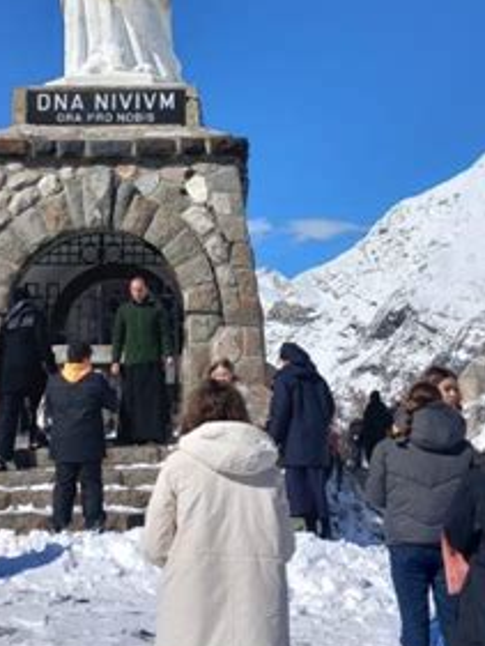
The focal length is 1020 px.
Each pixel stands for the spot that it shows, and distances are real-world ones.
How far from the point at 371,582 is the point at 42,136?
664 centimetres

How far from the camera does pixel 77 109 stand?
39.8 feet

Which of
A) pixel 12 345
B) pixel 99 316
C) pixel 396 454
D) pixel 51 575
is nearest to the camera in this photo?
pixel 396 454

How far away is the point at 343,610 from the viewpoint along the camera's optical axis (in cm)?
723

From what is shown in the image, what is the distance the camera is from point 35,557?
7993 millimetres

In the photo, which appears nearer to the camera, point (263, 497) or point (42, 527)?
point (263, 497)

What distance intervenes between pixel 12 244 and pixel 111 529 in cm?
409

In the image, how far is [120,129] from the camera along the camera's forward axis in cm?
1206

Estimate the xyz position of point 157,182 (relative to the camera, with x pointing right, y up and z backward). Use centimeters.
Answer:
(-99, 164, -1177)

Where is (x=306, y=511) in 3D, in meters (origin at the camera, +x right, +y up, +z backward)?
(0.55, -1.62, -9.07)

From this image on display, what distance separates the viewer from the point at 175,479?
3765 mm

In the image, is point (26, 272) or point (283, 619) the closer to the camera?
point (283, 619)

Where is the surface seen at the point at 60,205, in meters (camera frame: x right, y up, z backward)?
(-2.11, 1.36, -11.65)

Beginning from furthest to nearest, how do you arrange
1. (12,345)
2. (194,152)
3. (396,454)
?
(194,152)
(12,345)
(396,454)

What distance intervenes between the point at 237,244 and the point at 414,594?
680 centimetres

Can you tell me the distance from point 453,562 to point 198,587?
3.39 ft

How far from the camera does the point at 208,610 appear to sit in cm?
369

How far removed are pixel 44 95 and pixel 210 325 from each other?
3.51 metres

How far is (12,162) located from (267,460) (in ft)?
28.9

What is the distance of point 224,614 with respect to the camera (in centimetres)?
369

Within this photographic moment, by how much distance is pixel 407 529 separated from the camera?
5.35m

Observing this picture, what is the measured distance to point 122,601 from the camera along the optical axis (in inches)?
279

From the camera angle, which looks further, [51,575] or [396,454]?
[51,575]
